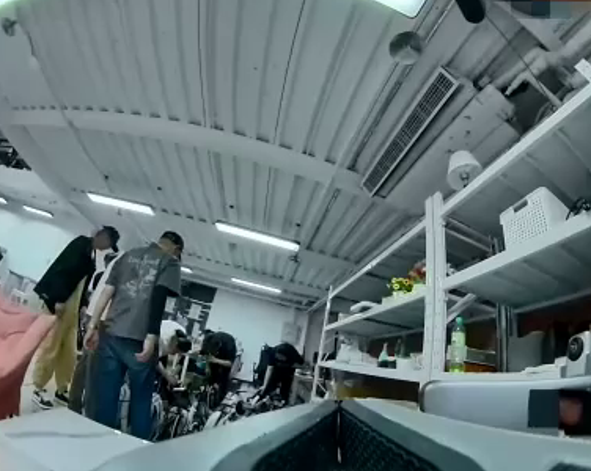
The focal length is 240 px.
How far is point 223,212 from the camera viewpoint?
3933mm

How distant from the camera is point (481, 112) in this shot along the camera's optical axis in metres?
1.27

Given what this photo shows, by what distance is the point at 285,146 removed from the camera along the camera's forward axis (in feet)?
8.28

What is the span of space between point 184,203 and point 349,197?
2.67 m

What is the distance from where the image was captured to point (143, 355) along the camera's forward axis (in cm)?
123.5

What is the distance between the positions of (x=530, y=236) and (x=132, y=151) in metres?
4.01

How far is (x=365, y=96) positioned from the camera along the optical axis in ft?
6.01

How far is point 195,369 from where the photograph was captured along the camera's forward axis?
3.70m

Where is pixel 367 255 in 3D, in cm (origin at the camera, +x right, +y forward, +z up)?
(125.6, 408.6, -32.6)

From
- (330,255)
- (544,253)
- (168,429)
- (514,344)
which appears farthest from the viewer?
(330,255)

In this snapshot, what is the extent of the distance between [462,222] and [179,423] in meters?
2.33

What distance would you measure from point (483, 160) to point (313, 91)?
1.47m

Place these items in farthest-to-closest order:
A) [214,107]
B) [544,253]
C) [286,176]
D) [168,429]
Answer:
1. [286,176]
2. [214,107]
3. [168,429]
4. [544,253]

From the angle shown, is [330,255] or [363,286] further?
[330,255]

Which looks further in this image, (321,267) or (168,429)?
(321,267)

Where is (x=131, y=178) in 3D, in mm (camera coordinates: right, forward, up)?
(-2581, 3547, 976)

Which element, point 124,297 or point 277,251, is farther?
point 277,251

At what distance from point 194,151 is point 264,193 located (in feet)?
3.37

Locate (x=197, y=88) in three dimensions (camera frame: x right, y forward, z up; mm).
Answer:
(-922, 2098, 1375)

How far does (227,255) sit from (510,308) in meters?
5.30

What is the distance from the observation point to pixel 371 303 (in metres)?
1.66

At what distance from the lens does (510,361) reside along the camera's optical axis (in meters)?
0.78

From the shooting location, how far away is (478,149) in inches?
59.04
